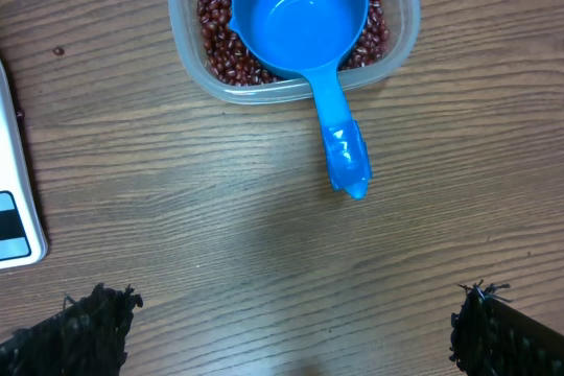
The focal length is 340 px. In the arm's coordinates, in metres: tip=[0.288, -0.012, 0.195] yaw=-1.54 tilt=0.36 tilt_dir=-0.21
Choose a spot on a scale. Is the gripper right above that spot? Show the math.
Scale: pixel (6, 244)
Where the gripper would land: (278, 208)
Offset right in the picture ≈ -0.217 m
Offset up in the picture ≈ -0.026 m
Picture right, in the arm's axes = (cos(yaw), sin(yaw)) = (cos(-1.54), sin(-1.54)) = (0.031, -1.000)
Picture up, in the arm's axes = (-sin(yaw), cos(yaw)) = (1.000, 0.031)
Move = offset right × picture right + offset up × picture up = -0.217 × (0.031, -1.000) + (-0.026) × (1.000, 0.031) = (-0.033, 0.216) m
Target = tip + move = (0.288, -0.012) + (-0.033, 0.216) = (0.255, 0.204) m
Length of the move = √((-0.033)² + 0.216²) = 0.219 m
Lined up (within 0.02 m)? 0.219 ≥ 0.02, so no
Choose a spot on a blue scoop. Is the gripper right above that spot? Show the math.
Blue scoop: pixel (299, 32)
Where the gripper would land: (278, 208)
Offset right in the picture ≈ 0.014 m
Offset up in the picture ≈ 0.139 m
Picture right, in the arm's axes = (cos(yaw), sin(yaw)) = (cos(-1.54), sin(-1.54)) = (0.031, -1.000)
Picture up, in the arm's axes = (-sin(yaw), cos(yaw)) = (1.000, 0.031)
Move = offset right × picture right + offset up × picture up = 0.014 × (0.031, -1.000) + 0.139 × (1.000, 0.031) = (0.139, -0.010) m
Target = tip + move = (0.288, -0.012) + (0.139, -0.010) = (0.427, -0.022) m
Length of the move = √(0.139² + (-0.010)²) = 0.139 m
Lined up (within 0.02 m)? 0.139 ≥ 0.02, so no
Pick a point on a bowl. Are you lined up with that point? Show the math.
Bowl: pixel (287, 90)
Where the gripper would land: (278, 208)
Offset right in the picture ≈ 0.004 m
Offset up in the picture ≈ 0.088 m
Picture right, in the arm's axes = (cos(yaw), sin(yaw)) = (cos(-1.54), sin(-1.54)) = (0.031, -1.000)
Picture up, in the arm's axes = (-sin(yaw), cos(yaw)) = (1.000, 0.031)
Move = offset right × picture right + offset up × picture up = 0.004 × (0.031, -1.000) + 0.088 × (1.000, 0.031) = (0.088, -0.001) m
Target = tip + move = (0.288, -0.012) + (0.088, -0.001) = (0.376, -0.013) m
Length of the move = √(0.088² + (-0.001)²) = 0.088 m
Lined up (within 0.02 m)? 0.088 ≥ 0.02, so no
